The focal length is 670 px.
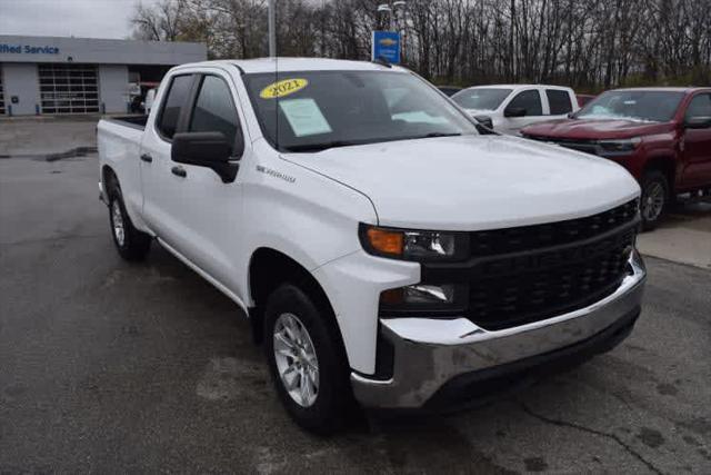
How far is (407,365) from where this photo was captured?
2.68 metres

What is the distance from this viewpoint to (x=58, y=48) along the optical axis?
4684cm

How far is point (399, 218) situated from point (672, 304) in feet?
11.9

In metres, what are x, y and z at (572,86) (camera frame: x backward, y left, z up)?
(-31.73, -10.34, 7.19)

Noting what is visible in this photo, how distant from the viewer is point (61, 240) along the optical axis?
761 cm

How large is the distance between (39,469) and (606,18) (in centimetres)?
3367

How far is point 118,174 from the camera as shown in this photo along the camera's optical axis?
6133 mm

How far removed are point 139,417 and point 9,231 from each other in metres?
5.53

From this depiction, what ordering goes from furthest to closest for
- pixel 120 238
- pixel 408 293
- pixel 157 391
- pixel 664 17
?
pixel 664 17 → pixel 120 238 → pixel 157 391 → pixel 408 293

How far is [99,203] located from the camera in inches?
400

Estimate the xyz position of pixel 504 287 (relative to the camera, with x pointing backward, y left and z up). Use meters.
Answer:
(-2.82, -0.63, -0.21)

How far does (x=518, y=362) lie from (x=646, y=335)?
2281mm

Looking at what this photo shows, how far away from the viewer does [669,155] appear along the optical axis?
323 inches

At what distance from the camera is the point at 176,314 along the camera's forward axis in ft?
17.0

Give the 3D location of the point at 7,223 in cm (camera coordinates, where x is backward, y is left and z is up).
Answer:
(-857, 448, 19)

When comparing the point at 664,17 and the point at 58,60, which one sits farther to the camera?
the point at 58,60

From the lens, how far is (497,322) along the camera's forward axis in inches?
112

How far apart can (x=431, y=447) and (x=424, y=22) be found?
43888mm

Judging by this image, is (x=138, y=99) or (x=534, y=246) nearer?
(x=534, y=246)

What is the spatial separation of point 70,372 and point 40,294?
6.00ft

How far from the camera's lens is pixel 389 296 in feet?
8.84

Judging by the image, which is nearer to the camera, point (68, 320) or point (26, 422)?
point (26, 422)

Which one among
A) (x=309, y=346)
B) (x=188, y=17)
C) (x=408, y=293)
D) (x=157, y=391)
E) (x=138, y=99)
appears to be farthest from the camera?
(x=188, y=17)
